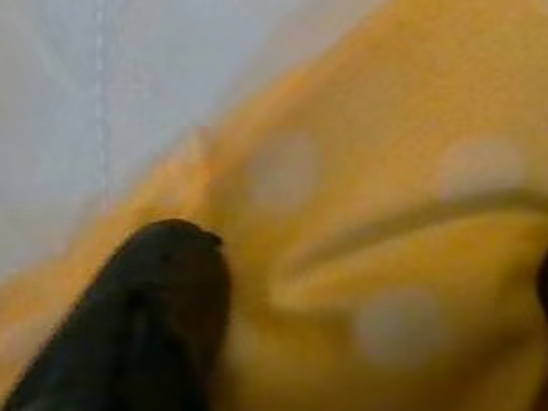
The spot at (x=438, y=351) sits 91 mm from the camera.
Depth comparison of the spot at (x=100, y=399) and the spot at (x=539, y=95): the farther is the spot at (x=539, y=95).
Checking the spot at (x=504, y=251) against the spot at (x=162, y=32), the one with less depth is the spot at (x=504, y=251).
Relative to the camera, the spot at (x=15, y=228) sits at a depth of 131 mm.
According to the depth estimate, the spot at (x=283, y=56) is 108 mm from the camera.
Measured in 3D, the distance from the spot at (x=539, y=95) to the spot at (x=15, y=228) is 91 mm.
